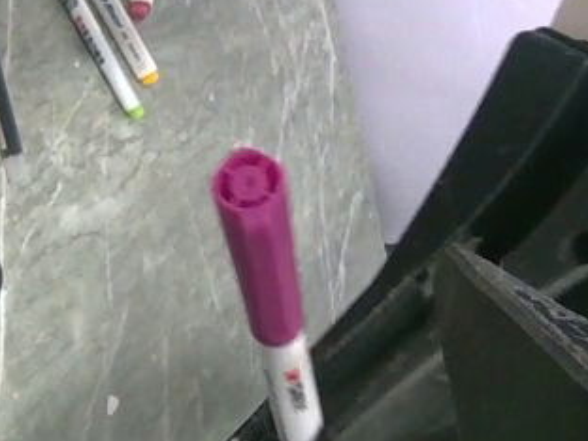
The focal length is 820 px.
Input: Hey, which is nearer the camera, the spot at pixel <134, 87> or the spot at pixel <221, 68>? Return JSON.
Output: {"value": "spot at pixel <134, 87>"}
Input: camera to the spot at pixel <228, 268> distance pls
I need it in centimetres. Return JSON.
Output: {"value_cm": 54.7}
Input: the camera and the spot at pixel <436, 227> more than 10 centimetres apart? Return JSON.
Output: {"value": true}
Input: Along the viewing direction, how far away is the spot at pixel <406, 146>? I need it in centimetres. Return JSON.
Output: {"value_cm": 83.9}
